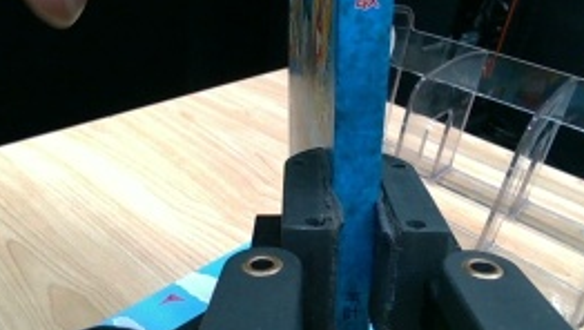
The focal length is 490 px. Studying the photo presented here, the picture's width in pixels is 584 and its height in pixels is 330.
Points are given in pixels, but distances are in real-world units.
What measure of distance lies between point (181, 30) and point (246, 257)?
1.43 meters

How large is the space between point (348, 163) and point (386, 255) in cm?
1.6

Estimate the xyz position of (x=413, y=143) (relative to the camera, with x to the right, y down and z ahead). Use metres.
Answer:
(0.096, -0.017, 0.381)

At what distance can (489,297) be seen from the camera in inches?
2.54

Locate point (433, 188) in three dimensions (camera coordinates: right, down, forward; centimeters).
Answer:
(13.4, 2.2, 45.5)

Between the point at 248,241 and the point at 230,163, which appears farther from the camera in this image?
the point at 230,163

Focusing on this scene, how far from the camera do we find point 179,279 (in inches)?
12.77

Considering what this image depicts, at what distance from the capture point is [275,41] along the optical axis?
5.369ft

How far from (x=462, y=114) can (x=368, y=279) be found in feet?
1.26

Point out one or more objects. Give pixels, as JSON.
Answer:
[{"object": "rack", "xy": [549, 163]}]

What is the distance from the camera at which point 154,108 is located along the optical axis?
54.9 centimetres

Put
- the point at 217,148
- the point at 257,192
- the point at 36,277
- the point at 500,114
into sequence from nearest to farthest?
the point at 36,277 < the point at 257,192 < the point at 217,148 < the point at 500,114

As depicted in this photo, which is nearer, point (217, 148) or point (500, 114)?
point (217, 148)

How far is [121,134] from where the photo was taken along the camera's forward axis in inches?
19.33

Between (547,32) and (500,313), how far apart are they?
6.560 feet

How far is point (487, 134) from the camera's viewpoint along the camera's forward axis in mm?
2076

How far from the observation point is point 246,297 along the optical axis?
0.06 m

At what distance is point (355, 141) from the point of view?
0.260ft
